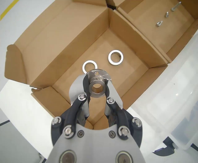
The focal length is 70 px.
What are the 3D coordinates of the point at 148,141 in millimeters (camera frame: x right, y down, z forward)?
(198, 222, 261)

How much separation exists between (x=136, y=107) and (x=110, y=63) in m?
0.18

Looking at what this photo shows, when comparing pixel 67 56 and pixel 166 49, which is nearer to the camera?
pixel 67 56

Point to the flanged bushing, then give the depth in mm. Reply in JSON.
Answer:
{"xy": [96, 89], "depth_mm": 142}

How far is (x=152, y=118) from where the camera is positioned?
0.845 ft

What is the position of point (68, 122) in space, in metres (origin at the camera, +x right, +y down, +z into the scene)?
(-0.025, 0.035, 0.064)

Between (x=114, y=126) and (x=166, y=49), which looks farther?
(x=166, y=49)

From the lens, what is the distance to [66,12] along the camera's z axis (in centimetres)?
25.6

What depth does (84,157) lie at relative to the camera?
46mm

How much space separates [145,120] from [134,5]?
411 millimetres

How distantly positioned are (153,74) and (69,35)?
0.27 m

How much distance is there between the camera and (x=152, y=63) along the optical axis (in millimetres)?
225

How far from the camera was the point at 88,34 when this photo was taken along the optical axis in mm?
213

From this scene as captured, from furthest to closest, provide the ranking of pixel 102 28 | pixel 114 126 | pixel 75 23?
pixel 102 28 → pixel 75 23 → pixel 114 126

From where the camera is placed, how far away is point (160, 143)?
0.26m

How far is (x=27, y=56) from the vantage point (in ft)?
0.84

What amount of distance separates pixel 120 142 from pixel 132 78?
235 mm

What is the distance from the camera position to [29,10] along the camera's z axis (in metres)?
0.29
